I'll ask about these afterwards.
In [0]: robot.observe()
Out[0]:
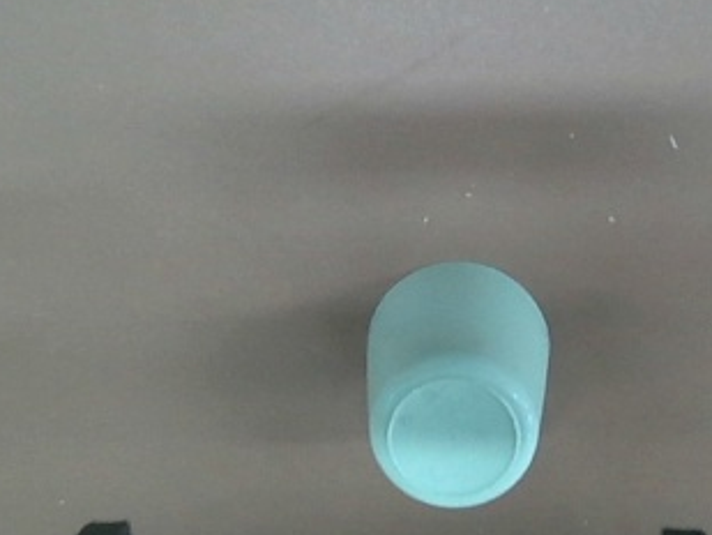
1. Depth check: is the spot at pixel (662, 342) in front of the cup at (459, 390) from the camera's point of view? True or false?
False.
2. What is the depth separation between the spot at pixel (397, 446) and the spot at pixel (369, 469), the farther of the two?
It's 9.9 centimetres deeper.
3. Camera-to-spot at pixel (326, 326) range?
I'd estimate 38.3 centimetres.
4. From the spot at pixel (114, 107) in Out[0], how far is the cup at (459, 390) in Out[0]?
Close to 18.3 centimetres.
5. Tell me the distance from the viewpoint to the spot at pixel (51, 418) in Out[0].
Somewhere near 41.1 centimetres.
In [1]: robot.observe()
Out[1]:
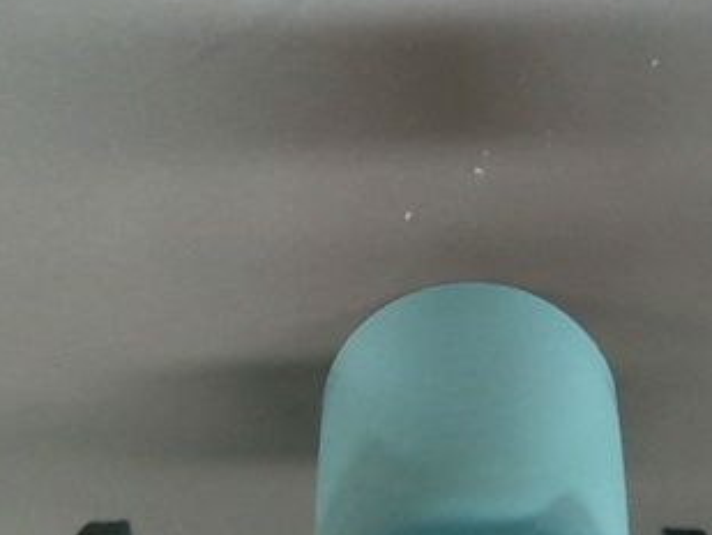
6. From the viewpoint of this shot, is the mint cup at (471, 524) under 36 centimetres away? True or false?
True.
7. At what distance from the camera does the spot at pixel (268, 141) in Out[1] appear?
Somewhere near 21.5 centimetres.
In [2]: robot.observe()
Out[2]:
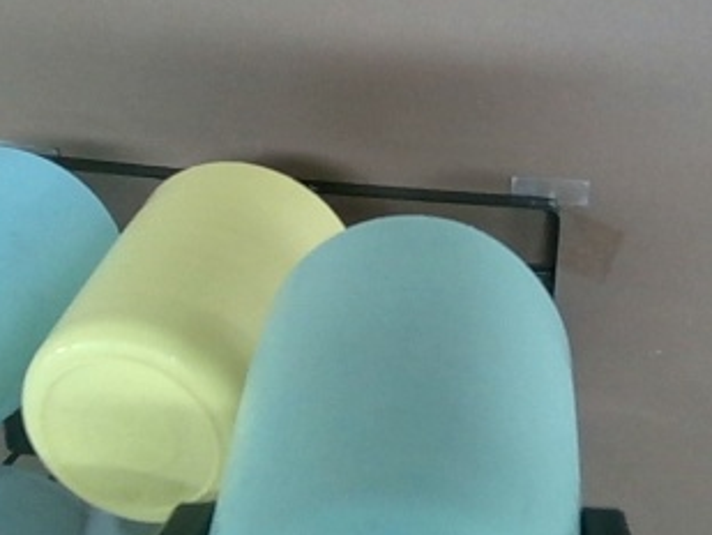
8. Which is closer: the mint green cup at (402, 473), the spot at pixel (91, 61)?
The mint green cup at (402, 473) is the nearer one.
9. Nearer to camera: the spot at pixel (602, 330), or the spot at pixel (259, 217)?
The spot at pixel (259, 217) is closest.
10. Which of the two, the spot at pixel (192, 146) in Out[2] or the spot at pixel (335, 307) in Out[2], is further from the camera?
Probably the spot at pixel (192, 146) in Out[2].
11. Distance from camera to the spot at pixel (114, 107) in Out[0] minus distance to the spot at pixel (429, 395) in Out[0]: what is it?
Around 7.4 centimetres deeper.
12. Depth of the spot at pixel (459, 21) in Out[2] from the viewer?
The spot at pixel (459, 21) in Out[2] sits about 32.8 centimetres away.
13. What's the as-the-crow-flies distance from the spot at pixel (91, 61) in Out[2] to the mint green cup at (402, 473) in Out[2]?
About 27.7 centimetres.
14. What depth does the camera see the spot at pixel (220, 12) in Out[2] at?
34.3 centimetres or so.
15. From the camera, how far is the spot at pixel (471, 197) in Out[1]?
It's 21.4 centimetres away.
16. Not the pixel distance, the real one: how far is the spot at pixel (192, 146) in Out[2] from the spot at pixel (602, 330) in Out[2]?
The distance is about 18.1 centimetres.
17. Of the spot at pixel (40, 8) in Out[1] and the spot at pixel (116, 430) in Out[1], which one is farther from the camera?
The spot at pixel (116, 430) in Out[1] is the more distant one.
